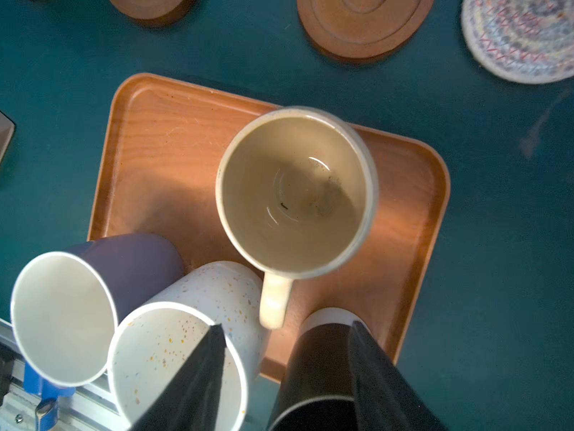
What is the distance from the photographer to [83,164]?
25.0 cm

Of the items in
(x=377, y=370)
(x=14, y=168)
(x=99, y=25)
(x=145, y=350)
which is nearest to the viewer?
(x=377, y=370)

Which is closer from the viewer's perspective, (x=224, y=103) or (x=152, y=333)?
(x=152, y=333)

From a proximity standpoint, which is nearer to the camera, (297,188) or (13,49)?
(297,188)

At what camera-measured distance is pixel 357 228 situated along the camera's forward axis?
0.431ft

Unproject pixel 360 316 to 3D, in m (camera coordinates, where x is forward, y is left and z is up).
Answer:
(0.221, -0.065, -0.082)

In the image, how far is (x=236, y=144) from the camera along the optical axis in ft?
0.427

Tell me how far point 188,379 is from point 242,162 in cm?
10.4

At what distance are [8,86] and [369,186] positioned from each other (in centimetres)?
39.6

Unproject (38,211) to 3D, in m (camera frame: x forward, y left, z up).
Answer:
(0.264, 0.278, 0.004)

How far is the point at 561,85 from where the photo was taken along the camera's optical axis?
0.603 feet

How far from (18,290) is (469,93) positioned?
36.4 centimetres

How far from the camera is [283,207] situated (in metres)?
0.220

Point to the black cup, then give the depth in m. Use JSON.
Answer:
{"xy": [315, 372], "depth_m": 0.139}

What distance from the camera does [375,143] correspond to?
204mm

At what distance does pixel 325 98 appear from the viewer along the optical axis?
0.208 metres

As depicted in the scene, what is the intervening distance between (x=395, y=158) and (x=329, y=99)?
0.074 m

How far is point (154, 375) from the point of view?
0.574ft
